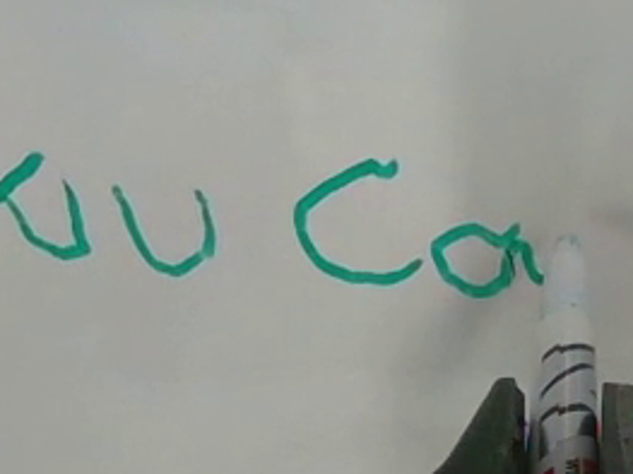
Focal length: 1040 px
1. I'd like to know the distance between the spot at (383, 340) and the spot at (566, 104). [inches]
2.8 inches
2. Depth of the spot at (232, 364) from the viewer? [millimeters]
251 millimeters
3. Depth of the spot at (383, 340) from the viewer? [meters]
0.234 meters
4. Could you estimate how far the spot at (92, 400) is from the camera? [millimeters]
270 millimeters
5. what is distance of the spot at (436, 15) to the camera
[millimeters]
192 millimeters
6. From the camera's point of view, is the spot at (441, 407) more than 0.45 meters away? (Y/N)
N
